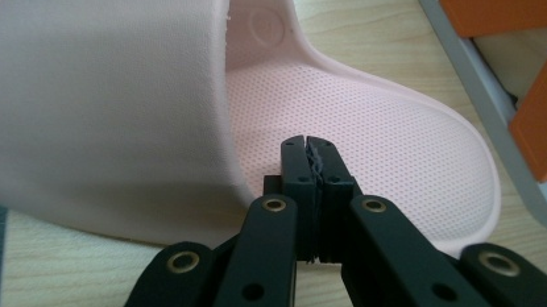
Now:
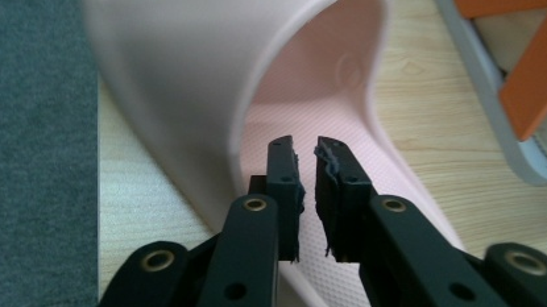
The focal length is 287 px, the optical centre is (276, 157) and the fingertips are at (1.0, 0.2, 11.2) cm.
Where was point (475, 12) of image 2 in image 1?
[474, 31]
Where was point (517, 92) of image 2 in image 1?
[531, 125]
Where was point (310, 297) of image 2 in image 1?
out of view
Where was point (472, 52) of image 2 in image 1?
[474, 75]
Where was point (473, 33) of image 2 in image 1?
[474, 53]
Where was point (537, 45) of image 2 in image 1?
out of view
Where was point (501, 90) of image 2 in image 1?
[512, 120]
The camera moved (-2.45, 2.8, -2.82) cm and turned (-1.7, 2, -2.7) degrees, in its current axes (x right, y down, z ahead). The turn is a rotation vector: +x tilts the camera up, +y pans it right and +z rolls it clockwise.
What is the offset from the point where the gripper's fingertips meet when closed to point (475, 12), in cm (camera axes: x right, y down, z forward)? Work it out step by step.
In image 1: (474, 31)
Lens distortion: small
With the camera's turn undone = (474, 31) rotated by (1.7, -2, 2.7) degrees = (468, 33)
Parallax in y = 33 − 12 = 21 px
Pixels from centre = 33 − 157 = -124 px
Depth = (focal length × move down − pixels from centre × move ahead) / parallax = (287 × 2.8 − (-124) × (-2.82)) / 21 = (803.6 − 349.68) / 21 = 453.92 / 21 = 21.6 cm
Right of the camera ≈ 15.1 cm
Down from the camera ≈ -11.0 cm
Offset = (right, down, depth) − fingertips = (15.1, -11.0, 21.6) − (1.0, 0.2, 11.2) = (14.1, -11.2, 10.4) cm
Between the fingers? no
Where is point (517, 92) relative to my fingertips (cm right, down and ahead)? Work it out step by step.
In image 1: (531, 125)
Lens distortion: small
With the camera's turn undone = (531, 125) rotated by (1.7, -2, 2.7) degrees = (516, 129)
Parallax in y = 129 − 92 = 37 px
Pixels from centre = 129 − 157 = -28 px
Depth = (focal length × move down − pixels from centre × move ahead) / parallax = (287 × 2.8 − (-28) × (-2.82)) / 37 = (803.6 − 78.96) / 37 = 724.64 / 37 = 19.6 cm
Right of the camera = (x − centre x) × depth / focal length = (517 − 276) × 19.6 / 287 = 16.5 cm
Down from the camera = (y − centre y) × depth / focal length = (92 − 157) × 19.6 / 287 = -4.4 cm
Offset = (right, down, depth) − fingertips = (16.5, -4.4, 19.6) − (1.0, 0.2, 11.2) = (15.5, -4.6, 8.4) cm
Between the fingers? no
